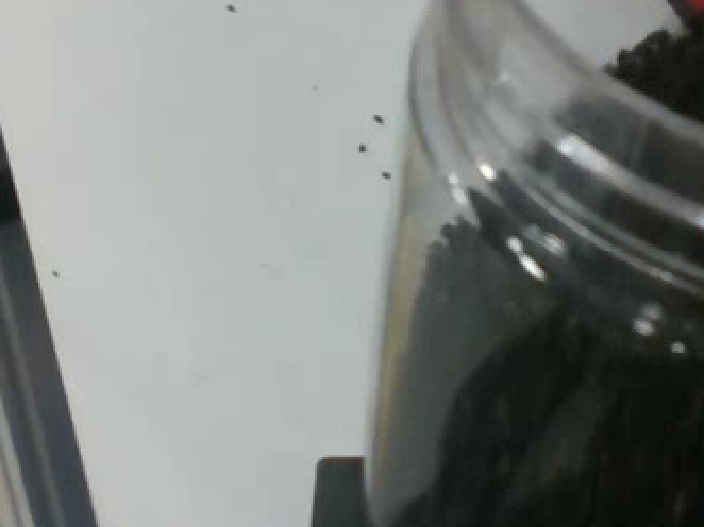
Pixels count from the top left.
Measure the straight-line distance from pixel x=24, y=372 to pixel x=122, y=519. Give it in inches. 6.5 in
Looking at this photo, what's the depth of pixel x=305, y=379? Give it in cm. 42.1 cm
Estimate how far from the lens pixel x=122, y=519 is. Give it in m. 0.554 m
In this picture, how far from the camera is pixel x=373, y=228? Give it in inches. 14.6 in
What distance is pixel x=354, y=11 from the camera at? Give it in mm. 342 mm
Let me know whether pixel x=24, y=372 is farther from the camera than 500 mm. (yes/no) Yes
